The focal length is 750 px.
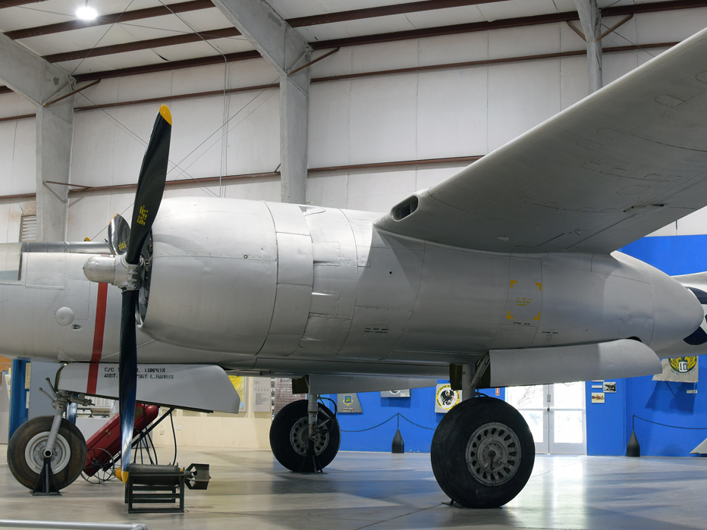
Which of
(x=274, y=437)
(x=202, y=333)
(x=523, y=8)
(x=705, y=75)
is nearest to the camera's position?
(x=705, y=75)

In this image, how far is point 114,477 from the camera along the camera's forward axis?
1061 cm

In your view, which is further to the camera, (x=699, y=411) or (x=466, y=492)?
(x=699, y=411)

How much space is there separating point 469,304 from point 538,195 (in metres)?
1.24

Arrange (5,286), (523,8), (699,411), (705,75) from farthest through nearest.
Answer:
(523,8) → (699,411) → (5,286) → (705,75)

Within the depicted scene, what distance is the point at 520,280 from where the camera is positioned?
270 inches

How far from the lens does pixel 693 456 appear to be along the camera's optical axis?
15.4 metres

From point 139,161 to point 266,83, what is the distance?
15.3ft

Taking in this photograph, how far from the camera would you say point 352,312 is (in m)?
6.38

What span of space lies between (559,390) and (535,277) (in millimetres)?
11817

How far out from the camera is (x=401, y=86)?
20156 millimetres

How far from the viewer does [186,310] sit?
6.09 meters

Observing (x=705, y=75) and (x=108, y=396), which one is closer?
(x=705, y=75)

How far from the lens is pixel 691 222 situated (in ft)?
56.2

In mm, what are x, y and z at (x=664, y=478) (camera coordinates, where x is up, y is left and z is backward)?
(-3068, -4461, -10212)

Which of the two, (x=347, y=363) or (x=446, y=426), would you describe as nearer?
(x=446, y=426)

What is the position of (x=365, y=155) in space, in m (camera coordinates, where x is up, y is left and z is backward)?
(2.93, -0.36, -20.33)

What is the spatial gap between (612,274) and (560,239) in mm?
884

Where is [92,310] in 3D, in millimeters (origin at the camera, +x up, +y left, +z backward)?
(-484, 2674, -8167)

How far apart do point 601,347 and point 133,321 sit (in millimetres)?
4362

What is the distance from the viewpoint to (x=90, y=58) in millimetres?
22542

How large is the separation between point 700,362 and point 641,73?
1313 cm

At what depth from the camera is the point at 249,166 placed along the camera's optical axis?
2129cm
